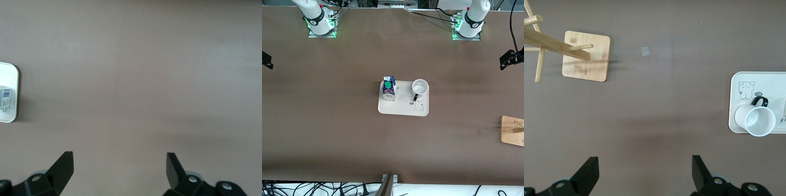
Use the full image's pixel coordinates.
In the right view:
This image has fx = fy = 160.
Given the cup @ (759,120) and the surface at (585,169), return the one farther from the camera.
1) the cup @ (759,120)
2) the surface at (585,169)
1
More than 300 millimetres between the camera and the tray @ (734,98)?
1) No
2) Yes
2
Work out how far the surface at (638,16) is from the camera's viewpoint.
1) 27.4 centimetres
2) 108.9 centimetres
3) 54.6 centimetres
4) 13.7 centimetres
3
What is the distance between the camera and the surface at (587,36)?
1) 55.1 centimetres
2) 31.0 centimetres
1
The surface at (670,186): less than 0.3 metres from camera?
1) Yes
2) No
2
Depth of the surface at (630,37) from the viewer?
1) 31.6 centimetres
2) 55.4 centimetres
2
